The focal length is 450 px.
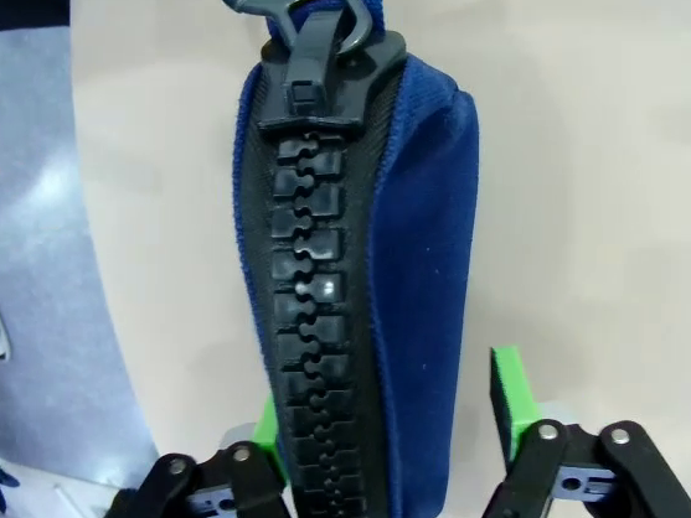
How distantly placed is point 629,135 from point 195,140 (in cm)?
17.8

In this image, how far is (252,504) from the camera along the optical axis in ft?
0.266

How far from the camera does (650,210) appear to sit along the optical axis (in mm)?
163

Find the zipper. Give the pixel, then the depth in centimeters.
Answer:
(308,269), 8.4 centimeters

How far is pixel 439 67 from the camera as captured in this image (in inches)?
6.13

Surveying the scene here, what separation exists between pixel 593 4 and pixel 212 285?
0.652 feet

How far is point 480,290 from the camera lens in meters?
0.178

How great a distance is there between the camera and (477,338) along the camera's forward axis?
7.28 inches

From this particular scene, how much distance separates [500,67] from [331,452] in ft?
0.474

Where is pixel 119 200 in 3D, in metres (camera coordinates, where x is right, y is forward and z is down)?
(-0.099, 0.180, -0.025)

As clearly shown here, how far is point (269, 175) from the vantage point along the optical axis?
8.6 centimetres

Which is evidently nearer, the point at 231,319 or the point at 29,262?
the point at 231,319

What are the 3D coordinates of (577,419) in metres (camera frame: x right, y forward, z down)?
(0.114, 0.193, 0.080)

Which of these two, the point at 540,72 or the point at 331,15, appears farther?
the point at 540,72

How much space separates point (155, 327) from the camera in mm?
196

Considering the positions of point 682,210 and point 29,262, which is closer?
point 682,210

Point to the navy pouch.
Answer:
(426, 232)

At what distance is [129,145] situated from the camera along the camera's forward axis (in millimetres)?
173

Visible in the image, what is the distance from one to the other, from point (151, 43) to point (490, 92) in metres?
0.138
